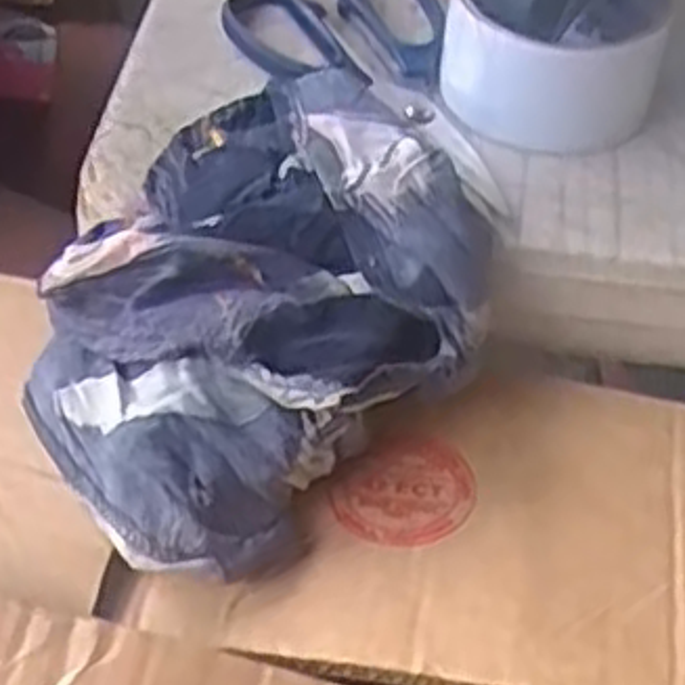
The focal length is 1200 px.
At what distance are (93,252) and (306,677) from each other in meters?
0.154

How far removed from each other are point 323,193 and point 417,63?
110 mm

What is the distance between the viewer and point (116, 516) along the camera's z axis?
0.365m

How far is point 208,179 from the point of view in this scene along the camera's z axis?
0.422m

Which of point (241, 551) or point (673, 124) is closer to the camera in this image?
point (241, 551)

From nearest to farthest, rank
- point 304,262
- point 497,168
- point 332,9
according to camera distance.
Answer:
point 304,262, point 497,168, point 332,9

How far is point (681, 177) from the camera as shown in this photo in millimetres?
454

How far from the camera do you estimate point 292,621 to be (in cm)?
36.2

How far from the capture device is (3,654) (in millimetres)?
340

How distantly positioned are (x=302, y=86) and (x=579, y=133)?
108 mm

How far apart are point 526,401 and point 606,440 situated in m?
0.030

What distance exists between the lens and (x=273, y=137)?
42.1 centimetres

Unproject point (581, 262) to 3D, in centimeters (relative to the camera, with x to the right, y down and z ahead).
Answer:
(8.4, -2.8, 42.4)

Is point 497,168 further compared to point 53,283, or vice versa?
point 497,168

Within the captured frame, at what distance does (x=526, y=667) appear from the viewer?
34.5 cm

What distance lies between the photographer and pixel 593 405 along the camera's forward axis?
423mm

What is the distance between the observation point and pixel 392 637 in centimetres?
35.5

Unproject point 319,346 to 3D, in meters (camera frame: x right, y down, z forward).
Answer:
(-0.007, 0.001, 0.377)

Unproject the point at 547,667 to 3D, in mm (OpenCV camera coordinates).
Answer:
(58, 92, 345)

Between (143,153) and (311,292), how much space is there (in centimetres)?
10.7

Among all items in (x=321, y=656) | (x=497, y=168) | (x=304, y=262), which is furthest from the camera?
(x=497, y=168)

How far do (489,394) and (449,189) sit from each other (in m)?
0.073

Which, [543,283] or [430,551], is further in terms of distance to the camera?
[543,283]
